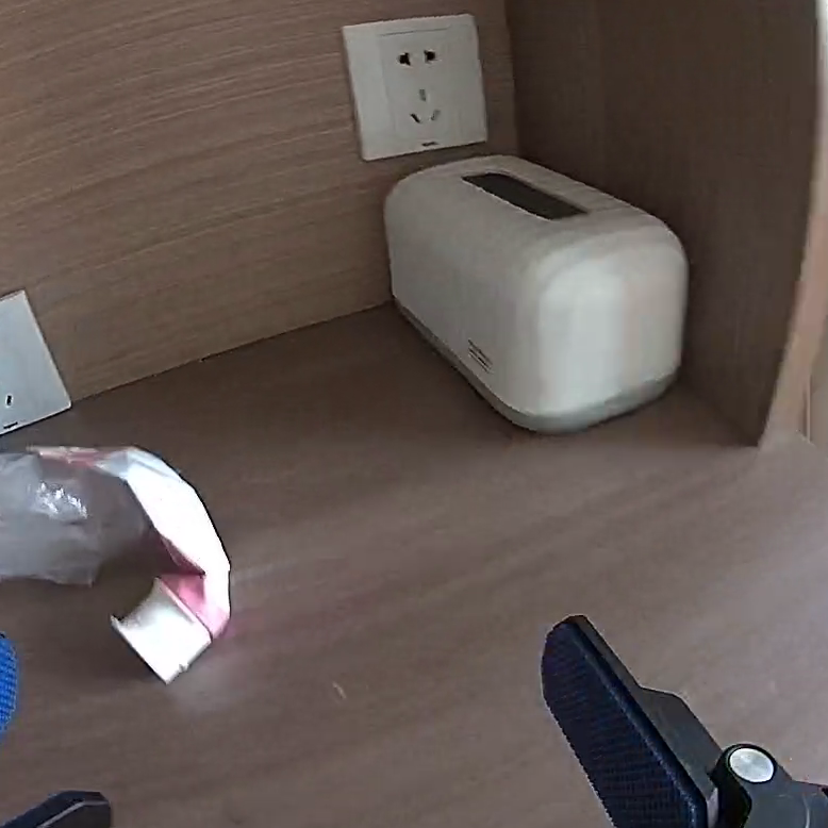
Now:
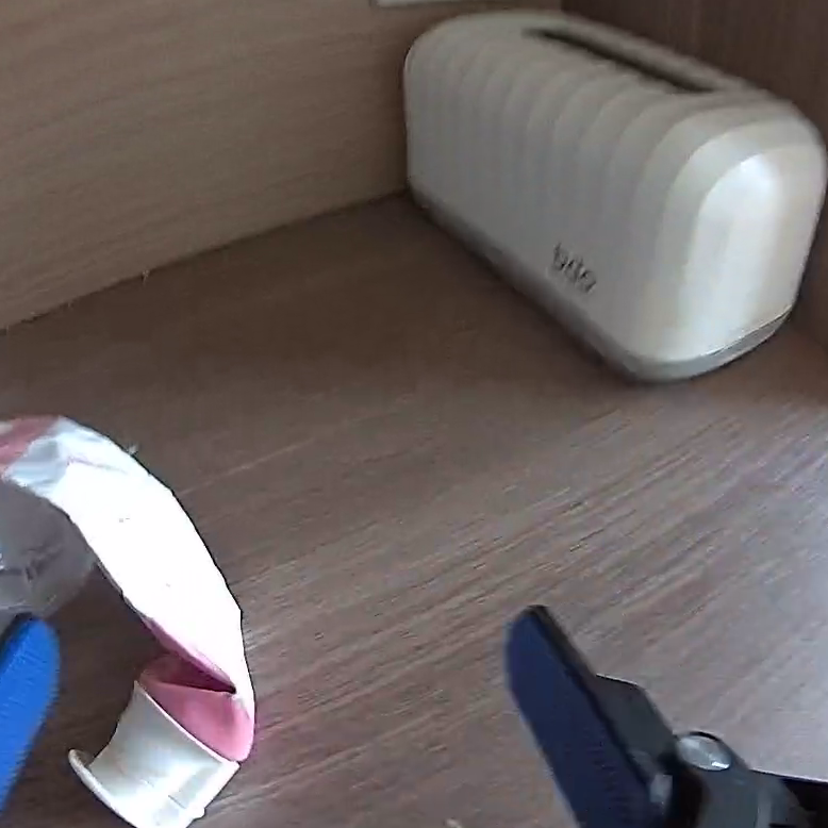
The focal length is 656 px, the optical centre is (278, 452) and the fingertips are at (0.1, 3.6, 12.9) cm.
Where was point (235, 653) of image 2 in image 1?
[218, 568]
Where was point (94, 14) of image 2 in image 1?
[163, 173]
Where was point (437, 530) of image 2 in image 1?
[371, 520]
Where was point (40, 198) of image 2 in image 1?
[126, 301]
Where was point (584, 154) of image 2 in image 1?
[478, 267]
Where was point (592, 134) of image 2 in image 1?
[483, 251]
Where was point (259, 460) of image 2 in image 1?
[264, 477]
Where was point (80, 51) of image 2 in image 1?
[154, 199]
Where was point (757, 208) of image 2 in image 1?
[597, 298]
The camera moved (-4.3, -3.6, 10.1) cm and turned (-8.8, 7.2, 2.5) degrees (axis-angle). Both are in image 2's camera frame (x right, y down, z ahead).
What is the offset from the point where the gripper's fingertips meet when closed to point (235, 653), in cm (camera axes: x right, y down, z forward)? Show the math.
Match in image 1: (218, 568)
Lens distortion: small
Without the rotation = (218, 568) rotated by (8.8, -7.2, -2.5) degrees = (138, 471)
Parallax in y = 471 - 653 = -182 px
Pixels from centre = 471 - 452 = 19 px
Depth = (focal length * move down - pixels from centre * move ahead) / parallax = (656 * (-3.6) - 19 * 10.1) / (-182) = (-2361.6 - 191.9) / (-182) = -2553.5 / (-182) = 14.0 cm
Right of the camera = (x - centre x) * depth / focal length = (235 - 278) * 14.0 / 656 = -0.9 cm
Down from the camera = (y - centre y) * depth / focal length = (653 - 452) * 14.0 / 656 = 4.3 cm
From the fingertips = (right, down, depth) - fingertips = (-0.9, 4.3, 14.0) - (0.1, 3.6, 12.9) = (-1.0, 0.7, 1.1) cm
Between the fingers? maybe
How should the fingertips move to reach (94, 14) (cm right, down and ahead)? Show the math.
Match in image 1: (163, 173)
Lens distortion: too large to triangulate
Estimated depth: about 19.8 cm
Right of the camera: about -6.9 cm
Down from the camera: about -16.4 cm
From the fingertips = (right, down, depth) - fingertips = (-6.9, -16.4, 19.8) - (0.1, 3.6, 12.9) = (-7.0, -20.0, 6.9) cm
Between the fingers? no
